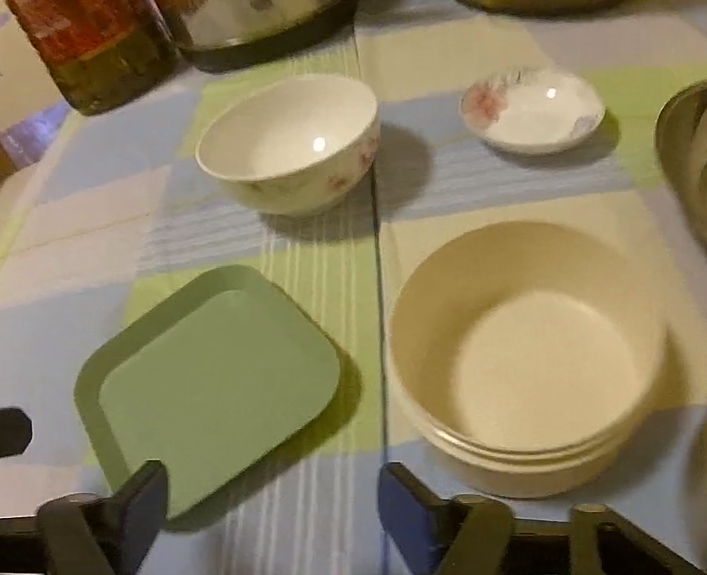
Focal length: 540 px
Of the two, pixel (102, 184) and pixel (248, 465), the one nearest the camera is pixel (248, 465).
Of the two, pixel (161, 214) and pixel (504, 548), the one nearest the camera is pixel (504, 548).
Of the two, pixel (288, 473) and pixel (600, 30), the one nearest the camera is pixel (288, 473).
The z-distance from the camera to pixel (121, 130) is 56.6 centimeters.
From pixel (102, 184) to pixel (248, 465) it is 36.3 centimeters.
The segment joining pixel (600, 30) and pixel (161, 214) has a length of 43.5 centimeters.
